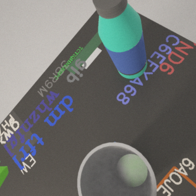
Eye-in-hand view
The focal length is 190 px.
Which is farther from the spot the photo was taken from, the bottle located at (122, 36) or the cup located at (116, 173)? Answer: The cup.
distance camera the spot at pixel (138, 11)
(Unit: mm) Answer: 1320 millimeters.
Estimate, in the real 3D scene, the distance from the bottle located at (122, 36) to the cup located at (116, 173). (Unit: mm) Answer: 183 millimeters.
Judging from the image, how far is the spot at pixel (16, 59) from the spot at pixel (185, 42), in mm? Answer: 1534 millimeters.
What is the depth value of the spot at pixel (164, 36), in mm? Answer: 298 millimeters.
